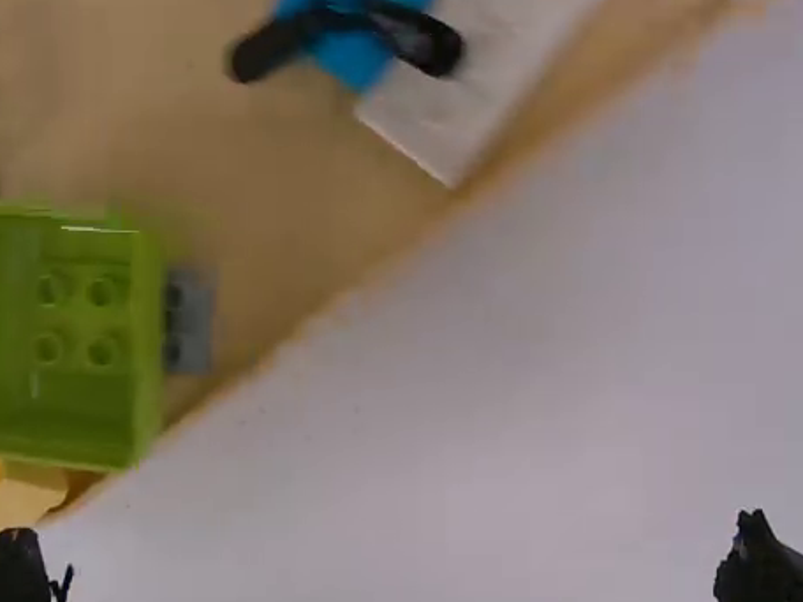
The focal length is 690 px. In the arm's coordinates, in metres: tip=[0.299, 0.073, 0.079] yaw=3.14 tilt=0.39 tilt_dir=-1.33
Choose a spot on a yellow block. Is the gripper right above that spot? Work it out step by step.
Yellow block: pixel (0, 497)
Spot straight below the gripper: (415, 407)
Error right in the image ≈ -0.112 m
Error up in the image ≈ -0.020 m
Image right, in the arm's axes = (cos(yaw), sin(yaw)) = (cos(3.14), sin(3.14)) = (-1.000, 0.002)
Image up, in the arm's axes = (-sin(yaw), cos(yaw)) = (-0.002, -1.000)
Move = error right × image right + error up × image up = -0.112 × (-1.000, 0.002) + (-0.020) × (-0.002, -1.000) = (0.112, 0.020) m
Goal = tip + move = (0.299, 0.073) + (0.112, 0.020) = (0.411, 0.093) m
Distance to move = √(0.112² + 0.020²) = 0.114 m
Lined up (within 0.02 m)? 0.114 ≥ 0.02, so no
